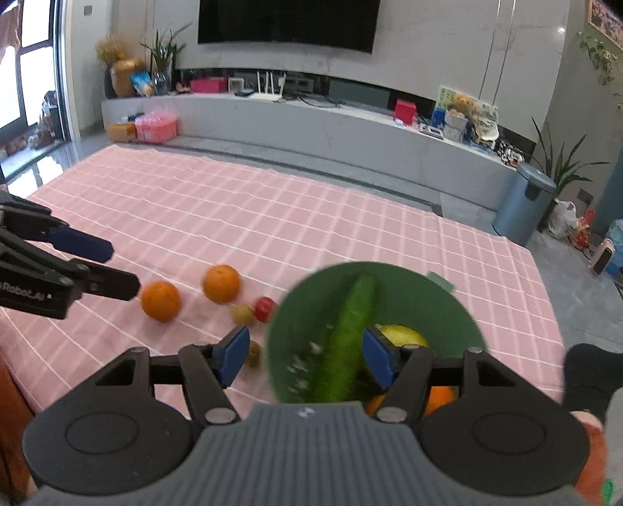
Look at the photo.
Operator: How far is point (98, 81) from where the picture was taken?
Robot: Roughly 1.84 m.
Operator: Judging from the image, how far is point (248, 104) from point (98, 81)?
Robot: Roughly 1.82 m.
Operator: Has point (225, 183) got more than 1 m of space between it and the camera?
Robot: No.
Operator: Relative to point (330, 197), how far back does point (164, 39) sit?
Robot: Roughly 1.07 m.
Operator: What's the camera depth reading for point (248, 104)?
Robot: Roughly 1.62 m.
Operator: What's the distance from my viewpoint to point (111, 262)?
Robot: Roughly 0.35 m.
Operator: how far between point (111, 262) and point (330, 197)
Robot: Roughly 0.39 m.
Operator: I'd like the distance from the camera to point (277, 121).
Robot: Roughly 1.64 m.
